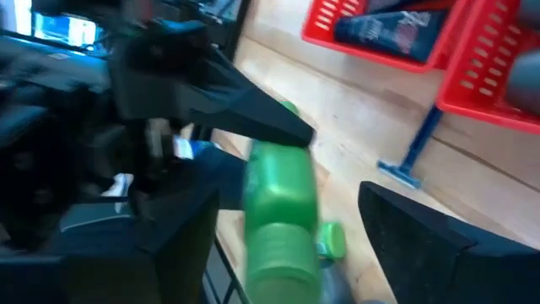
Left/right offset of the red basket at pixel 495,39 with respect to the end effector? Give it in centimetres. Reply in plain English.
Probably 13.8 centimetres to the right.
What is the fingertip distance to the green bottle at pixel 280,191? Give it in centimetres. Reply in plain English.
Distance is 2.7 centimetres.
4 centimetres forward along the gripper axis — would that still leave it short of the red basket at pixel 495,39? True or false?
True.
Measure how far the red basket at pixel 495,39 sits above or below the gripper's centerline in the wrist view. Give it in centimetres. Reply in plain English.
Estimate: 6.2 centimetres up.
